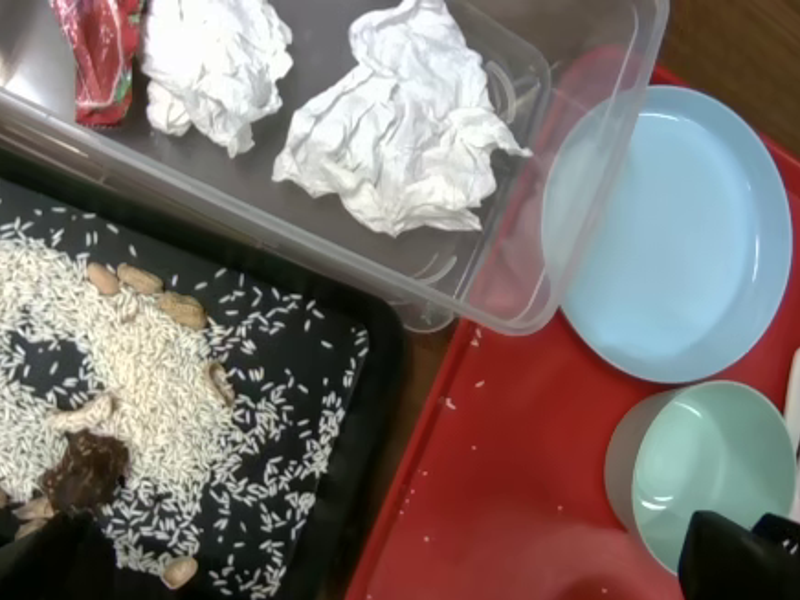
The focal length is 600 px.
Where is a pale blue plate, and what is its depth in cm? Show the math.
Pixel: (676, 294)
Opposite edges: (641, 376), (744, 121)
Apparent size = √((744 − 641)² + (376 − 121)²) = 275 px
Actual size ≈ 18.2 cm
Depth = focal length × actual size ÷ apparent size = 600 × 18.2 ÷ 275 = 39.7 cm
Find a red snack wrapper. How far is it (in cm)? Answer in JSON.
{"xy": [96, 48], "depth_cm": 29.4}
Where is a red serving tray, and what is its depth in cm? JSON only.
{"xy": [503, 569], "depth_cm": 36.1}
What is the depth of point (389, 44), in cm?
33.1
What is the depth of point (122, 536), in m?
0.31
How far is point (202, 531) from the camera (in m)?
0.32
